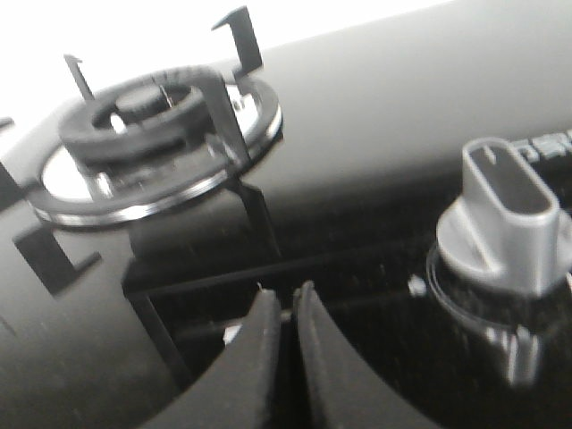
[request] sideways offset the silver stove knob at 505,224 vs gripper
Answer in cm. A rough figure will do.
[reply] right 6 centimeters
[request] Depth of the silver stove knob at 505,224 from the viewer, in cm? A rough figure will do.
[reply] 13 centimeters
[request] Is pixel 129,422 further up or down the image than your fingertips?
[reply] down
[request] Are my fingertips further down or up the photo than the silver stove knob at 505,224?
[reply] down
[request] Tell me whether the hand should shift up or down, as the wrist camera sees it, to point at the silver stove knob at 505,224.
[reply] up
